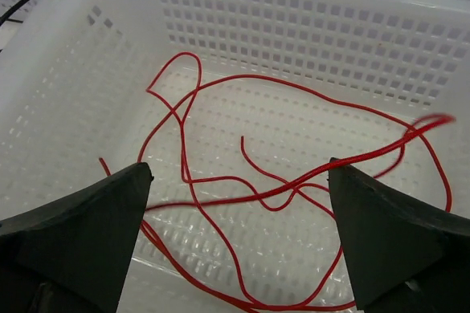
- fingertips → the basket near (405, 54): 17.3 centimetres.
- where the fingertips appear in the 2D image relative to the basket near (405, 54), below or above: Below.
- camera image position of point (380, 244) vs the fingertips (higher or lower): Lower.
